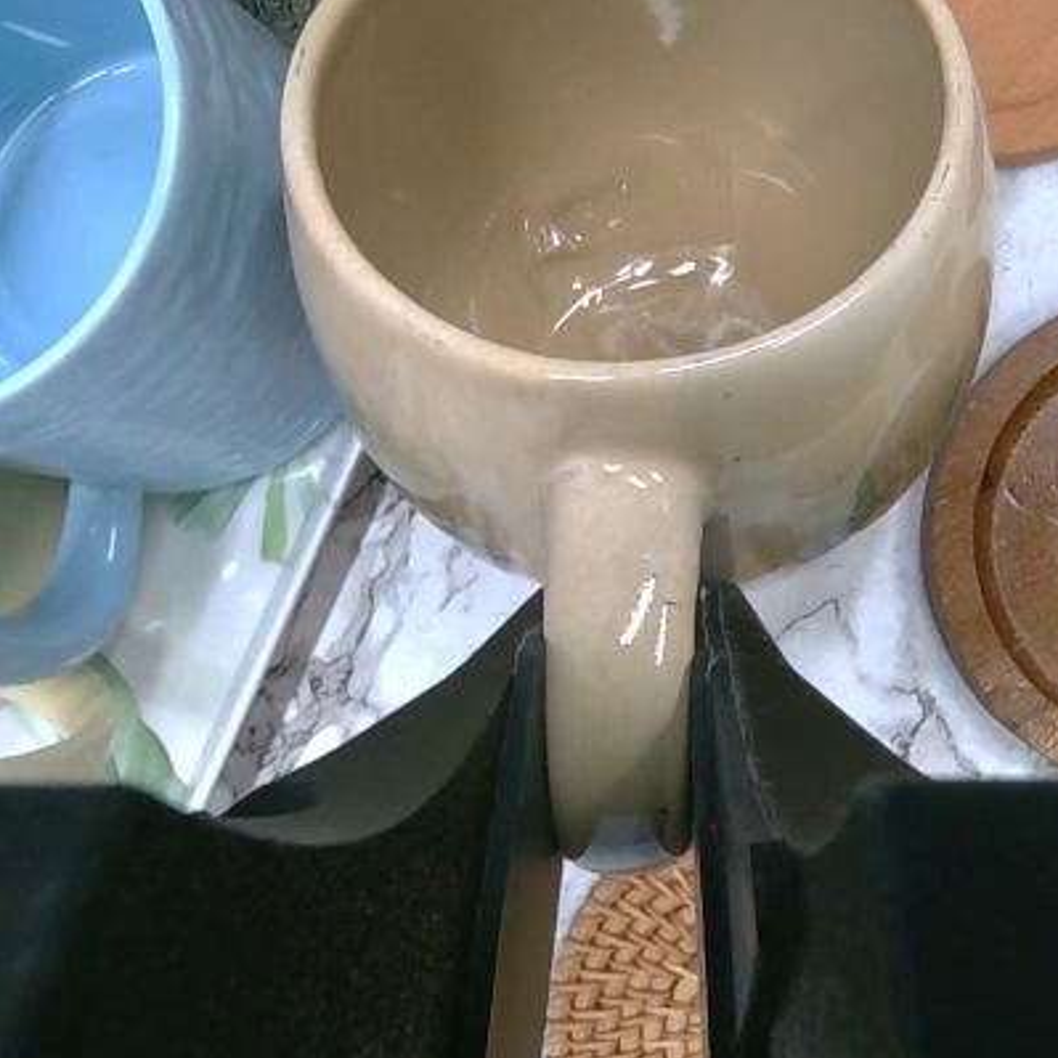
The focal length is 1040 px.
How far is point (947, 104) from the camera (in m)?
0.123
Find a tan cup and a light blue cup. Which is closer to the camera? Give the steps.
Tan cup: pixel (608, 72), depth: about 16.6 cm
Light blue cup: pixel (59, 271), depth: about 22.6 cm
Depths: 16.6 < 22.6
Closer to the camera: tan cup
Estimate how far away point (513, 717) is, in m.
0.096
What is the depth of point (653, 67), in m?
0.166
